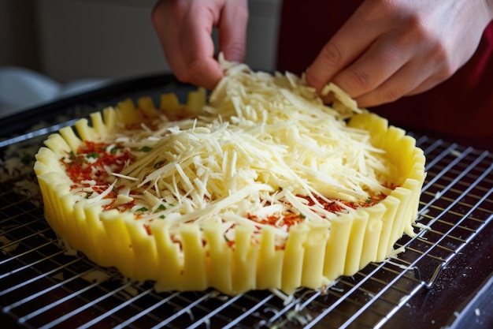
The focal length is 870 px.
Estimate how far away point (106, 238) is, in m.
0.52
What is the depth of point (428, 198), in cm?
63.1
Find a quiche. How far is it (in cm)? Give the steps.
Position in the image: (233, 187)
Endpoints: (41, 187), (422, 184)
Apparent size = √((422 - 41)² + (187 - 184)²) = 381 px
Real size ≈ 24.5 cm
Distance from the camera = focal length × real size / apparent size = 870 × 24.5 / 381 = 55.9 cm
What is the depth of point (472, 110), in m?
0.76
